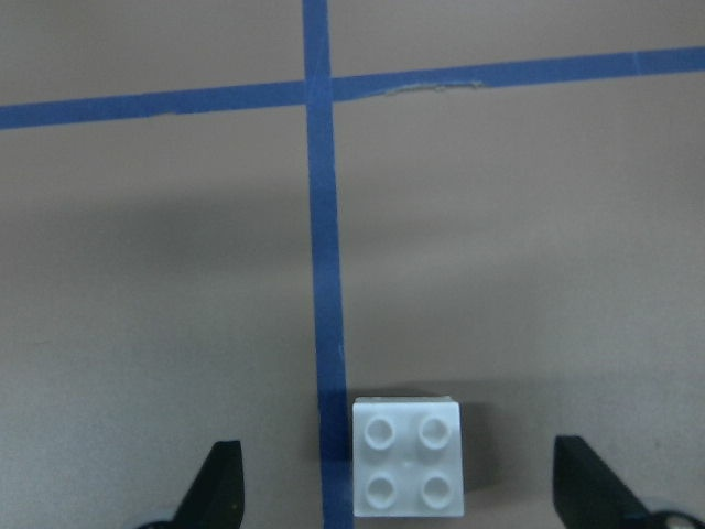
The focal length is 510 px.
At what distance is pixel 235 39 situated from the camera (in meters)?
0.199

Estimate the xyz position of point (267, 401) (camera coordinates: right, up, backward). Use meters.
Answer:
(-0.030, -0.046, -0.174)

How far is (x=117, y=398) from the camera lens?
0.583ft

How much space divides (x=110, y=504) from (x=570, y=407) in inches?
6.18

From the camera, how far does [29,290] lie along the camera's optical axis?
0.186 meters

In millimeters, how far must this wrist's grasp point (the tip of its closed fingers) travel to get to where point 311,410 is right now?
31

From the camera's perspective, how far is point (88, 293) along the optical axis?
0.185m

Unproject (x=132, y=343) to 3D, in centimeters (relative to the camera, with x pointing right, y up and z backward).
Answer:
(-7.9, -2.7, -18.1)

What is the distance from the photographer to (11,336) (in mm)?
184

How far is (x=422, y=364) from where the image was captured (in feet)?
0.570

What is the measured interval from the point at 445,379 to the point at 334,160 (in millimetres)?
88

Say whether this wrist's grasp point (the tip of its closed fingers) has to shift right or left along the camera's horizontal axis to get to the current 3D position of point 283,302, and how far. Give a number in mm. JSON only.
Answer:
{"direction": "left", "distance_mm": 38}

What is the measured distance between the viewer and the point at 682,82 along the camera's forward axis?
0.607 feet

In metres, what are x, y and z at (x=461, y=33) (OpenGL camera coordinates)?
(0.040, 0.088, -0.194)

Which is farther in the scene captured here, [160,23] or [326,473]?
[160,23]

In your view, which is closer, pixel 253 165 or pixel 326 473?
pixel 326 473

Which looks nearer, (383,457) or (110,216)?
(383,457)

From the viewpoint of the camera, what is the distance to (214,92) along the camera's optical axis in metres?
0.196

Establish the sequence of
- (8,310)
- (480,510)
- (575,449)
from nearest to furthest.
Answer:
(575,449) < (480,510) < (8,310)

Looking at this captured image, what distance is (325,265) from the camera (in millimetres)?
181

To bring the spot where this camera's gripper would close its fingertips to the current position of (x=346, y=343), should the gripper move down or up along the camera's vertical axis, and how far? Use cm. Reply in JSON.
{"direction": "up", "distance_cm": 3.1}

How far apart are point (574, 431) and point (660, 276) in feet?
0.199

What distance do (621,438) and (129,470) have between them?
0.538ft

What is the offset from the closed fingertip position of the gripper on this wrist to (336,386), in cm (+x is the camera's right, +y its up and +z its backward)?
(-1.9, 1.7, -1.4)

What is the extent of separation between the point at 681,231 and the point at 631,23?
8.1cm

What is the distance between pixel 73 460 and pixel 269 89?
0.150 metres

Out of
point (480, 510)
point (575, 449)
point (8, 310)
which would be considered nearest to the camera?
point (575, 449)
